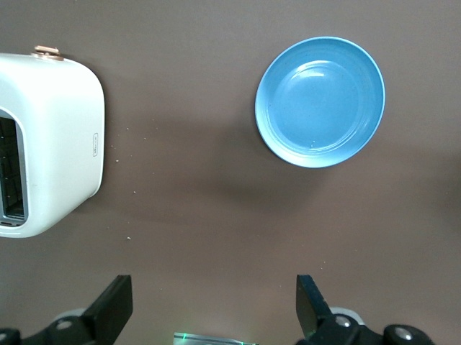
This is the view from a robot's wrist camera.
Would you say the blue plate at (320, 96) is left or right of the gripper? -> That's right.
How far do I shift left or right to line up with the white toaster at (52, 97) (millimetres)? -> About 200 millimetres left, I think.
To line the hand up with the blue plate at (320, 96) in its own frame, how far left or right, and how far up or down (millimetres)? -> Move 149 millimetres right and 163 millimetres up.
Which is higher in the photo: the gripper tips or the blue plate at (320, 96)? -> The blue plate at (320, 96) is higher in the photo.
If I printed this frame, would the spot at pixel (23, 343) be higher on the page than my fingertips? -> No.
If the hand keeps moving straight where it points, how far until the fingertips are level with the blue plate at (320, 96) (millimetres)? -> 292 millimetres in the pointing direction.
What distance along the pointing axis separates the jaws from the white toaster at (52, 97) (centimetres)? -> Something like 17 centimetres.
